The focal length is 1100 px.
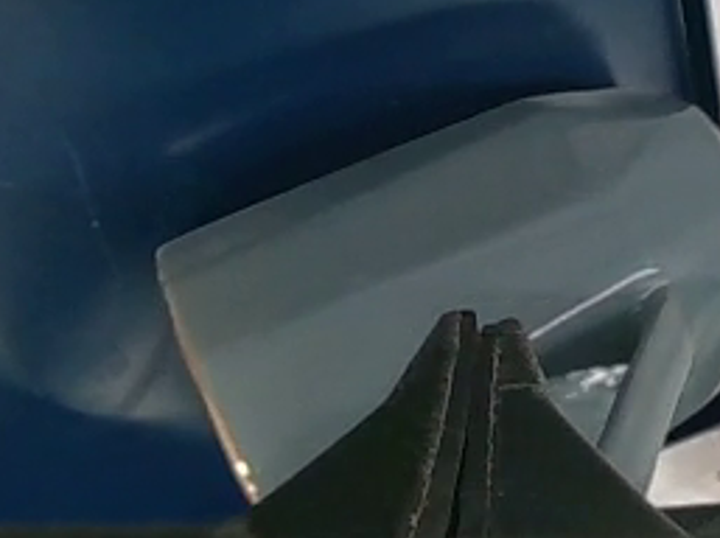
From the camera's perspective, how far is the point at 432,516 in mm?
83

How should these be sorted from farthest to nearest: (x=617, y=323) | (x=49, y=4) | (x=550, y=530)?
(x=49, y=4) → (x=617, y=323) → (x=550, y=530)

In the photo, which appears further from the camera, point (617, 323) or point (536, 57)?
point (536, 57)

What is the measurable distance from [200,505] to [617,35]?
15.3 cm

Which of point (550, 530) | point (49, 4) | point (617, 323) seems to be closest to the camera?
point (550, 530)

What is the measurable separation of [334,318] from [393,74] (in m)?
0.08

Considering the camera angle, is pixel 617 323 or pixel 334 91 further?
pixel 334 91

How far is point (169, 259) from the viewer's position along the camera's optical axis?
0.21 m

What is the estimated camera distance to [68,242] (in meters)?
0.25

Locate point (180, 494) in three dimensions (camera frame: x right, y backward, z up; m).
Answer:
(-0.043, -0.280, -0.055)

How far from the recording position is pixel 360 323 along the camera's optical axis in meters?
0.19

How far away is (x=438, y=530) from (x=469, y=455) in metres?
0.02

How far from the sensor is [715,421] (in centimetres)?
28.3

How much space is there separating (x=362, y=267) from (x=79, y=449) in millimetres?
108

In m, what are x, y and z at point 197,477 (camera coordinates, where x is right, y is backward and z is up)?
(-0.038, -0.279, -0.050)

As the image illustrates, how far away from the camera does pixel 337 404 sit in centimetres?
18.8

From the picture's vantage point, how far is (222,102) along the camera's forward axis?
0.25m

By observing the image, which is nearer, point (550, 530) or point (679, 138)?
point (550, 530)

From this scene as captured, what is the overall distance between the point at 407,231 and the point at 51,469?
12.0 cm

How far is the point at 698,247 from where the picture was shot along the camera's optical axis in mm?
199

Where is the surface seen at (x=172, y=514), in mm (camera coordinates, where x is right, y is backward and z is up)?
(-45, -281, -60)

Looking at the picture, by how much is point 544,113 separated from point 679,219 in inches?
1.42

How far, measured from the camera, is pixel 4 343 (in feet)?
0.85
